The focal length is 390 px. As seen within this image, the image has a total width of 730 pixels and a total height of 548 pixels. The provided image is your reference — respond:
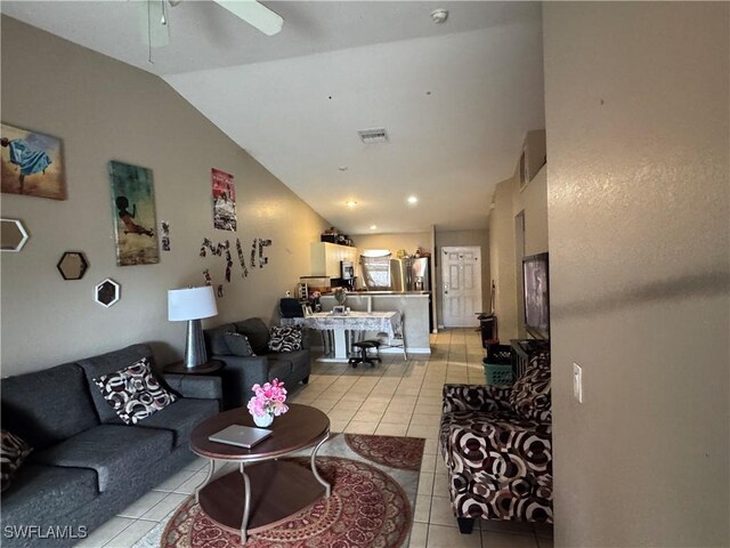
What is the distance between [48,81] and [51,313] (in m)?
1.62

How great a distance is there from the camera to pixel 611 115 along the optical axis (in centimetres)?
90

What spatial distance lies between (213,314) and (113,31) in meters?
2.33

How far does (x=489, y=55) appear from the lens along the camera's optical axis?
3199mm

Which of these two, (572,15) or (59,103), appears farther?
(59,103)

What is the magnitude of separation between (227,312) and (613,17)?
4.57m

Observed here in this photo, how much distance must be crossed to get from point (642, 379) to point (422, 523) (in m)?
1.87

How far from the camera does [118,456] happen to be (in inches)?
89.7

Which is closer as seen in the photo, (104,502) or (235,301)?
(104,502)

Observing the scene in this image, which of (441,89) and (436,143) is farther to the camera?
(436,143)

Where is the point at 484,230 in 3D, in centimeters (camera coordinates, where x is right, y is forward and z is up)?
(268, 872, 99)

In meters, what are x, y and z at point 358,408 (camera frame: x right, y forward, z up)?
(-0.07, 4.05, -1.40)

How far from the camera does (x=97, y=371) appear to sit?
9.22 feet

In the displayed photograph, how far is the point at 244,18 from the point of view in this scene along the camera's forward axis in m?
2.01

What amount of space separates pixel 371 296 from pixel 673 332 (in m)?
5.78

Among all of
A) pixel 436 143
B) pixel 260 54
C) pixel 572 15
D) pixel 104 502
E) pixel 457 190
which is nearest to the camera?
pixel 572 15

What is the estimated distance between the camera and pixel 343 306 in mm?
6102

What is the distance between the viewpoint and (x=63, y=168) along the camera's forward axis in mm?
2803

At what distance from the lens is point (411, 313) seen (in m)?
6.36

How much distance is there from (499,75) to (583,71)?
2712 mm

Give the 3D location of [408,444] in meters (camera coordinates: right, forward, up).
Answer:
(0.36, 3.14, -1.38)

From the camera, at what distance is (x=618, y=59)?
2.83ft

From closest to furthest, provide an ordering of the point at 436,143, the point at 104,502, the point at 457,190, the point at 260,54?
the point at 104,502
the point at 260,54
the point at 436,143
the point at 457,190
